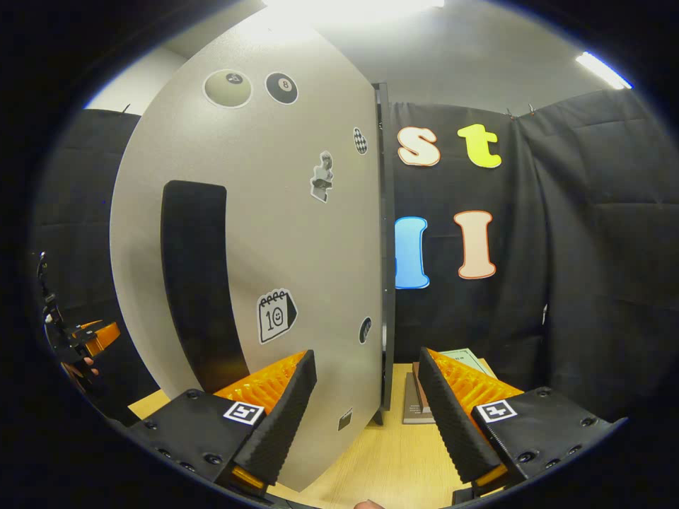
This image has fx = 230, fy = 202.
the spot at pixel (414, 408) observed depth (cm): 44.8
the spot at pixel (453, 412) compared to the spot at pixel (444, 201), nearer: spot at pixel (453, 412)
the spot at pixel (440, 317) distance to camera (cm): 78.4
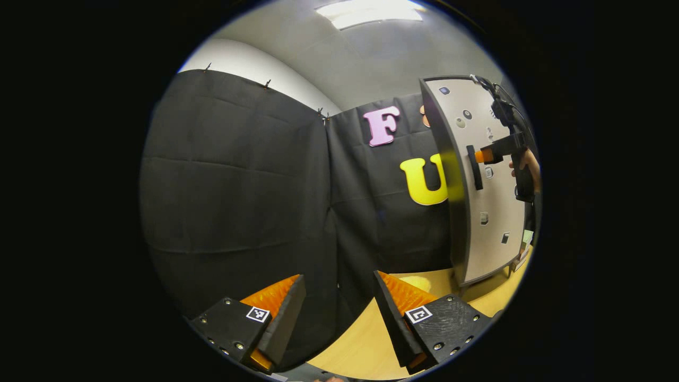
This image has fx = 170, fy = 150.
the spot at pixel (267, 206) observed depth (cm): 83.4
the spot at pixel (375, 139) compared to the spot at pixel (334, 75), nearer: spot at pixel (375, 139)
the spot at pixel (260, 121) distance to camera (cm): 90.8
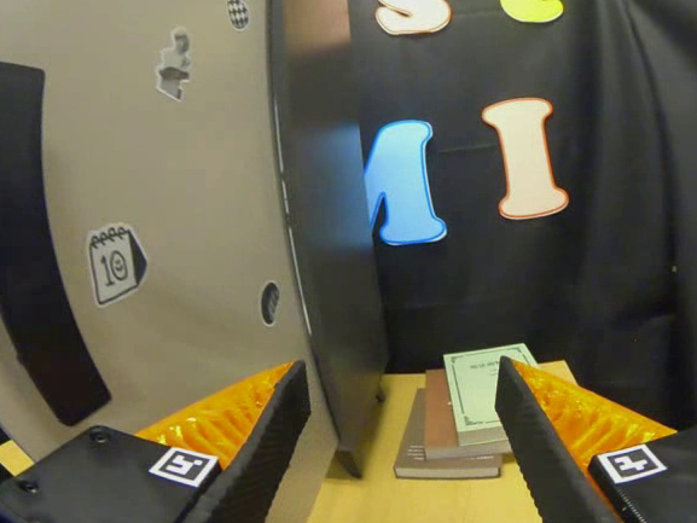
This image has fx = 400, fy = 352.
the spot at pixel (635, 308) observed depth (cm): 71.7
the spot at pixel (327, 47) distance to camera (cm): 46.8
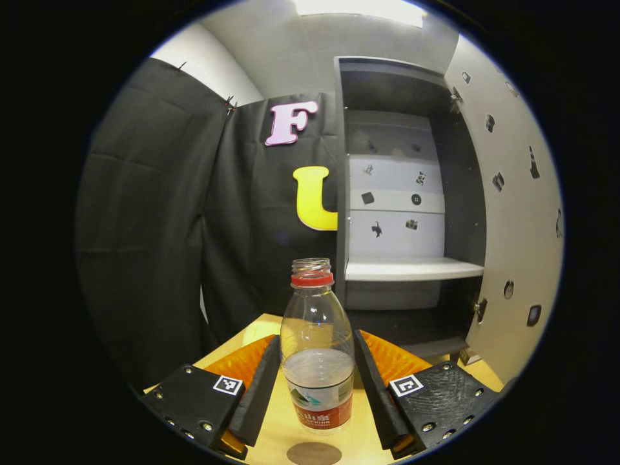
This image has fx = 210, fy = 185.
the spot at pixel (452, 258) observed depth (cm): 51.5
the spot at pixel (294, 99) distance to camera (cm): 102.3
